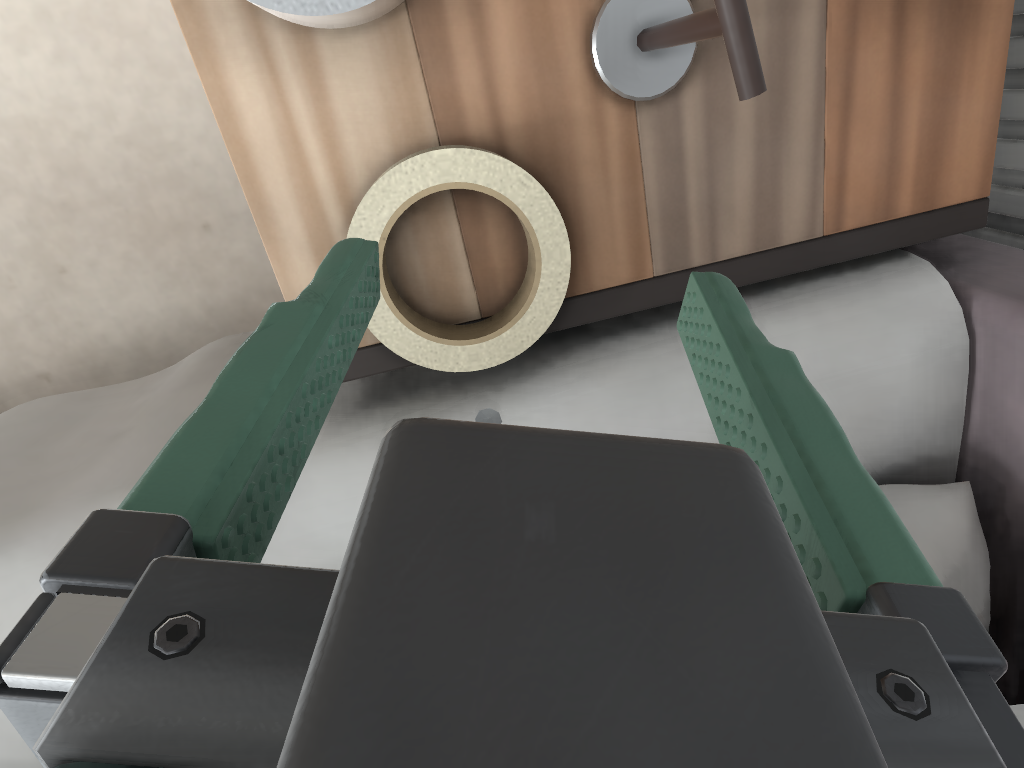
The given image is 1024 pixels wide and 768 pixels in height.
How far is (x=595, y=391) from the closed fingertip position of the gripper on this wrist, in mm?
181

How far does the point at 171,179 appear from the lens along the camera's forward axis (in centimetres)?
74.3

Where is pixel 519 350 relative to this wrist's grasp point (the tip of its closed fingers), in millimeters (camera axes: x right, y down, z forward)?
(-1, 9, 165)

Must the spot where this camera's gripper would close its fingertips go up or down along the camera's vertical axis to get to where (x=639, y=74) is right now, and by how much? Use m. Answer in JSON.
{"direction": "up", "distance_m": 0.122}

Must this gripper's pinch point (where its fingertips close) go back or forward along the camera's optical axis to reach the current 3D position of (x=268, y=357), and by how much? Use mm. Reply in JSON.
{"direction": "back", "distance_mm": 55}

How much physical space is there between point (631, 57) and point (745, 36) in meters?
0.097

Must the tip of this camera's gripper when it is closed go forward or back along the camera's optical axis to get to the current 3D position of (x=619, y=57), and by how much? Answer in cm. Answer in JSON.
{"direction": "forward", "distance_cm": 12.9}

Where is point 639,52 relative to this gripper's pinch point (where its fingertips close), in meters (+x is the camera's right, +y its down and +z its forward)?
(0.055, -0.131, 0.129)

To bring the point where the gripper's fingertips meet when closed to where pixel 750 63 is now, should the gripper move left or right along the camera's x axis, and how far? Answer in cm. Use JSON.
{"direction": "right", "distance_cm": 7.6}

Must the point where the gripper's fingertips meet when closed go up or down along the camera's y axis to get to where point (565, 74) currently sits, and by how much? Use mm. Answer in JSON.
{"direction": "up", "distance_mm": 124}

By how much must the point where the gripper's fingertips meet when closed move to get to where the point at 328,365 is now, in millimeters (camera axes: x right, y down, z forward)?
(-41, 23, -45)

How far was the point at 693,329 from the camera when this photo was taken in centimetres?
15.3

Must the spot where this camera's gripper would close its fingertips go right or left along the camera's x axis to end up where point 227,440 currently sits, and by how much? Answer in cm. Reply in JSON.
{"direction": "left", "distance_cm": 4.8}

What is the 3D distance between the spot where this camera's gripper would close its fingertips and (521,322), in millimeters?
159

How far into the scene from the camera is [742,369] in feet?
0.406

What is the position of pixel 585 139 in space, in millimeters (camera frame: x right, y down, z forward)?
(37, -124, 316)

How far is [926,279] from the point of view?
1.141 feet

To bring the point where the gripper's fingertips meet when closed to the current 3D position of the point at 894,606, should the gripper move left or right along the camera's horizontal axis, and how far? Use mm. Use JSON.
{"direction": "right", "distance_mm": 42}
